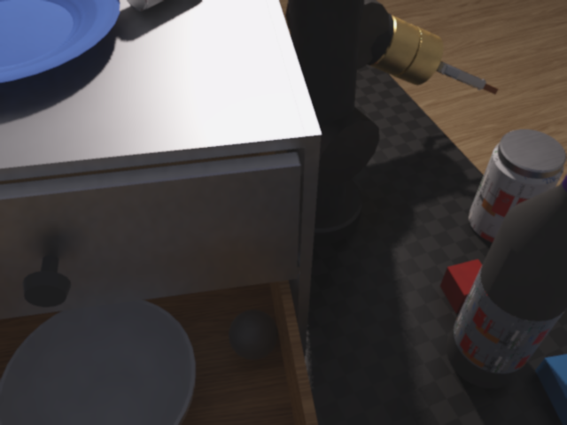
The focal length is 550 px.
- Distance from the surface at x=555, y=343 to the jar at x=515, y=177? Give it in millimeters.
- The vector from the jar at x=515, y=177 to the surface at x=555, y=343 has a length of 213mm.
- In the actual world, the surface at x=400, y=376 is how far from the surface at x=311, y=61? Give it in millimeters.
- Measured point to point, the surface at x=400, y=376 and the surface at x=311, y=61 are 381mm apart.
- how far between the surface at x=566, y=359 and the surface at x=263, y=46
Give it in millimeters.
- The surface at x=263, y=46 lies at a distance from the surface at x=566, y=359 of about 509mm.
- How far away does the jar at x=515, y=177 sit from the point where this was shot? Give it in millimeters.
- From the viewpoint of this photo, the jar at x=515, y=177 is 689mm away.
- Please report the distance between the lens and the surface at x=329, y=325. Give it in millimeters.
- Looking through the camera, the surface at x=329, y=325 is about 698mm away.
